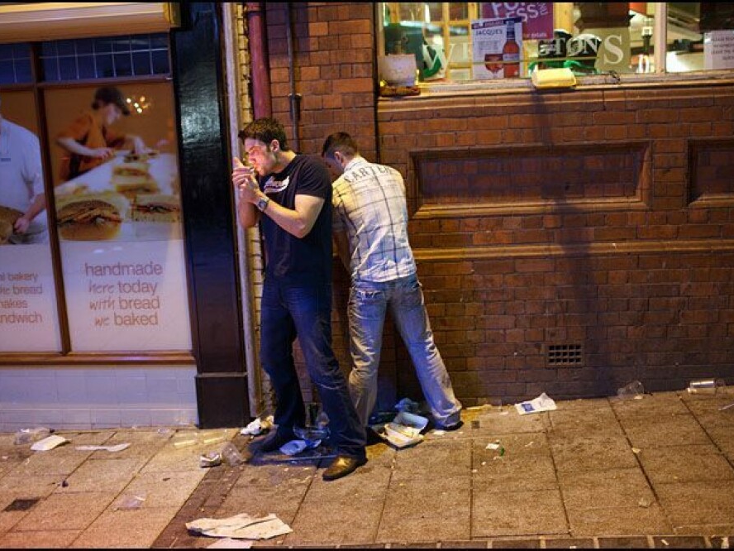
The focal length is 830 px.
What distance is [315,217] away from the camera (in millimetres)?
5227

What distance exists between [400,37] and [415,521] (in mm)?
3672

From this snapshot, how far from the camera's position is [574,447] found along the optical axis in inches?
211

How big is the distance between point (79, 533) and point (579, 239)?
384cm

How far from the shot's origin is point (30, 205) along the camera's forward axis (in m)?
6.47

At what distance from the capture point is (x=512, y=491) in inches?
190

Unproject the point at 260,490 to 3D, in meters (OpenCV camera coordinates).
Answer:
(-0.66, 1.33, 5.20)

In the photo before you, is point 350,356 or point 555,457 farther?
point 350,356

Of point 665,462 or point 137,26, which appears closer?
point 665,462

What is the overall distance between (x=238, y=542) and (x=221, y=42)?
339cm

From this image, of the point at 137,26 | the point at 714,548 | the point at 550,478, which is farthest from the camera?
the point at 137,26

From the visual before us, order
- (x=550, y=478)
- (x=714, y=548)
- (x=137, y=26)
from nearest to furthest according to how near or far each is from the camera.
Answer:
(x=714, y=548) → (x=550, y=478) → (x=137, y=26)

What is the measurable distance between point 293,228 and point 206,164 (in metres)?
1.22

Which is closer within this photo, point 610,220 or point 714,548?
point 714,548

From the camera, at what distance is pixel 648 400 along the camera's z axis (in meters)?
6.02

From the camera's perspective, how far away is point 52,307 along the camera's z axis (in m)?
6.57

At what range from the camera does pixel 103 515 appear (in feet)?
16.6

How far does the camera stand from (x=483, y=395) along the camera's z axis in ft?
20.5

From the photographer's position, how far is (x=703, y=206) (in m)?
5.96

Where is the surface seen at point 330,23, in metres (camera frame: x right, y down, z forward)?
(-0.26, -1.77, 5.89)

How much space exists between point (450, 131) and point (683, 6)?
6.68 feet

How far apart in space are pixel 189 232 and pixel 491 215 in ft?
7.23

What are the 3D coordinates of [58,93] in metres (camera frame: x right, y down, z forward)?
(-2.30, -1.35, 6.27)
